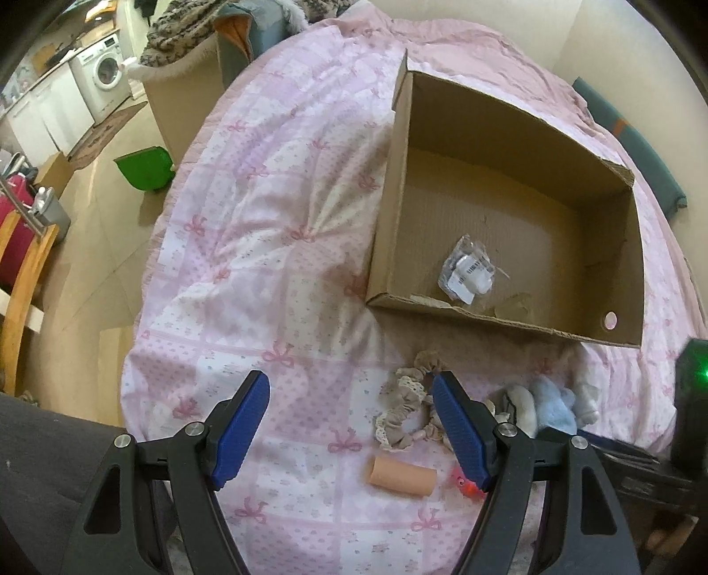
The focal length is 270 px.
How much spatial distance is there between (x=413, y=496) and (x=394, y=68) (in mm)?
757

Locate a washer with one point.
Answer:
(104, 73)

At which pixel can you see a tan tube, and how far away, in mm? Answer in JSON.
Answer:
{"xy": [399, 475], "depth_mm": 164}

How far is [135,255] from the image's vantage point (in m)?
0.757

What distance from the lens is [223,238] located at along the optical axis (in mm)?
248

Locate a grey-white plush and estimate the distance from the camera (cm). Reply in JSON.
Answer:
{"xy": [521, 405], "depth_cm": 17.4}

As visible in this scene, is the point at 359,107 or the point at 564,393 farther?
the point at 359,107

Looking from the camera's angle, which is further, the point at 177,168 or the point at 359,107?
the point at 177,168

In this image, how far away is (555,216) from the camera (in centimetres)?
25.7

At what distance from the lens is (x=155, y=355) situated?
17.9cm

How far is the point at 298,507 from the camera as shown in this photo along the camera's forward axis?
0.150m

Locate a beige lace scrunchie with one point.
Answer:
[405, 408]

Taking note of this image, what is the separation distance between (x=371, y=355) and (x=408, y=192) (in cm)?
16.0

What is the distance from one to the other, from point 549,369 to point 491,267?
0.409ft

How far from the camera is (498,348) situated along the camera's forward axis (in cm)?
22.5

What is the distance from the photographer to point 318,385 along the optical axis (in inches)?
7.77

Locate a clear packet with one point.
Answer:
(470, 270)

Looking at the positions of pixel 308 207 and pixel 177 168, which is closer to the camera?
pixel 308 207

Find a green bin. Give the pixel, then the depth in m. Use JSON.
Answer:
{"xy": [144, 170], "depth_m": 0.717}

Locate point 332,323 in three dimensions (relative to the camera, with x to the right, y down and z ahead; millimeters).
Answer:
(-14, 19, 216)

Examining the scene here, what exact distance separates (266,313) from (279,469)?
0.123 m

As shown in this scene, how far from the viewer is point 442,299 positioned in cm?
23.4

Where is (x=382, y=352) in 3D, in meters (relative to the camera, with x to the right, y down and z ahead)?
(0.025, 0.041, 0.213)
